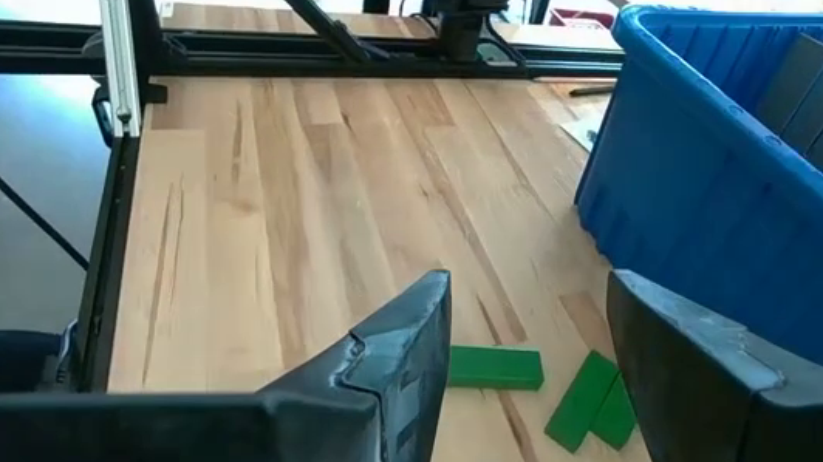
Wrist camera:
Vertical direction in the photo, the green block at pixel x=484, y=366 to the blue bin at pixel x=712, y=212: up.
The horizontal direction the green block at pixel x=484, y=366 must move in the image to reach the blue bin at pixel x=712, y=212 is right.
